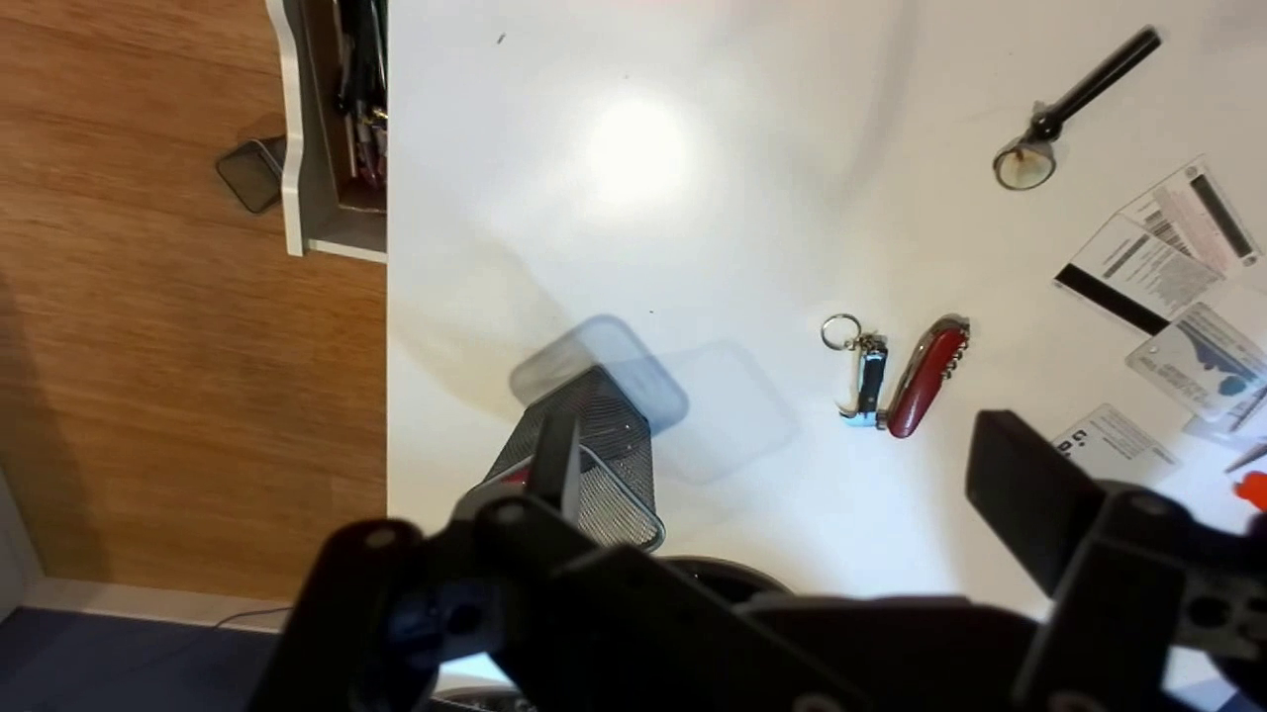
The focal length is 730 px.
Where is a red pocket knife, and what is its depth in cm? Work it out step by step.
Pixel: (943, 342)
Edge pixels: (893, 434), (958, 317)
Span in the image = sqrt((958 - 893)**2 + (434 - 317)**2) = 134 px
Physical span ~ 9.0 cm
Depth = focal length * physical span / span in the image = 730 * 9.0 / 134 = 49.0 cm
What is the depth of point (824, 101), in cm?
40.7
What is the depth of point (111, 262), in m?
1.435
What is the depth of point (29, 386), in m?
1.629
